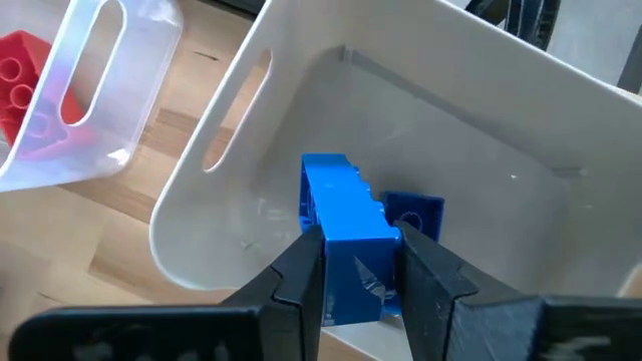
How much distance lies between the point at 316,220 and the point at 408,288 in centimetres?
3.6

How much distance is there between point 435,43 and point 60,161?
6.92 inches

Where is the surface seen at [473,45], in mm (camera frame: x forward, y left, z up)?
(130, -59, 55)

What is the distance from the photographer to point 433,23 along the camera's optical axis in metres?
0.13

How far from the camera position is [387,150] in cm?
19.8

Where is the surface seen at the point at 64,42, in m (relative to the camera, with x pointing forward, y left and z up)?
(0.121, 0.099, 0.052)

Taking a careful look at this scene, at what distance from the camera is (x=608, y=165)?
16.0 cm

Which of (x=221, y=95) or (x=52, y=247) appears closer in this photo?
(x=221, y=95)

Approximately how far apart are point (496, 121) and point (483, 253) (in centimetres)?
8.1

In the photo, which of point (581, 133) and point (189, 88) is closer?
point (581, 133)

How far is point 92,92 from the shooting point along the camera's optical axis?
0.20 metres

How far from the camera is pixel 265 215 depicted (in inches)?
7.94

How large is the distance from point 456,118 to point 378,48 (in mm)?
65

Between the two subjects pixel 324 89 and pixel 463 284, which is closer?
pixel 463 284

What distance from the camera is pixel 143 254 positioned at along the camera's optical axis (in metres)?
0.20

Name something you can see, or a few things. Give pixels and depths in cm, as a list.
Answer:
- held blue brick (344, 217): 9.7 cm

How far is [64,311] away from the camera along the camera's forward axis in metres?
0.04

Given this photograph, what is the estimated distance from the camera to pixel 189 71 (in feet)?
0.67
